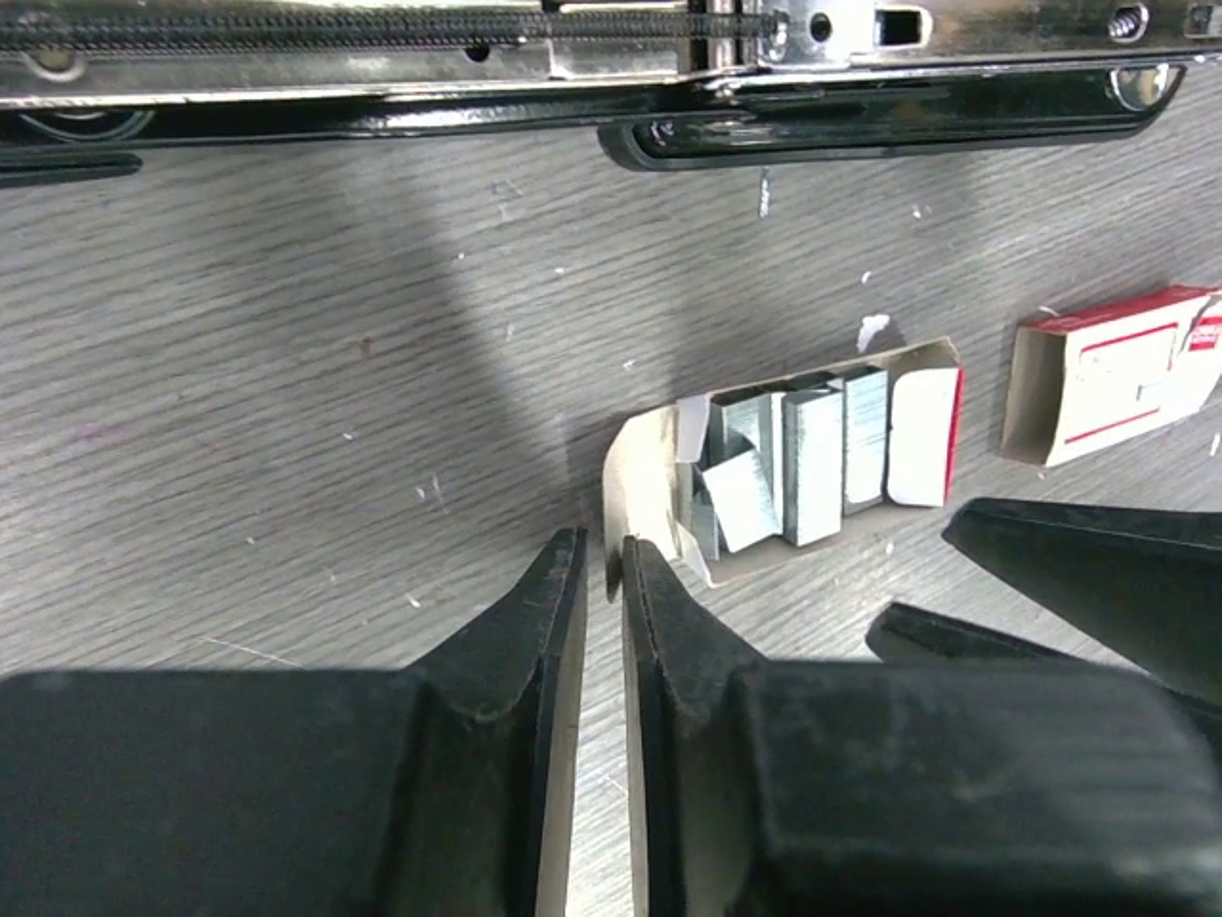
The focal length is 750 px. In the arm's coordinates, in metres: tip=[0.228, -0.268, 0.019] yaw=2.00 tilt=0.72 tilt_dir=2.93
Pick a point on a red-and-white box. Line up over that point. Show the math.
Red-and-white box: pixel (1110, 373)
Spot straight below the gripper: (586, 536)
Offset right in the image ≈ 0.145 m
Offset up in the image ≈ 0.025 m
Image right, in the arm's axes = (cos(yaw), sin(yaw)) = (cos(2.00), sin(2.00)) = (-0.416, 0.909)
Image up, in the arm's axes = (-sin(yaw), cos(yaw)) = (-0.909, -0.416)
Move = offset right × image right + offset up × image up = 0.145 × (-0.416, 0.909) + 0.025 × (-0.909, -0.416) = (-0.083, 0.121) m
Target = tip + move = (0.228, -0.268) + (-0.083, 0.121) = (0.145, -0.147) m
Distance to move = √((-0.083)² + 0.121²) = 0.147 m
Lined up before the move (within 0.02 m)? 0.147 ≥ 0.02, so no
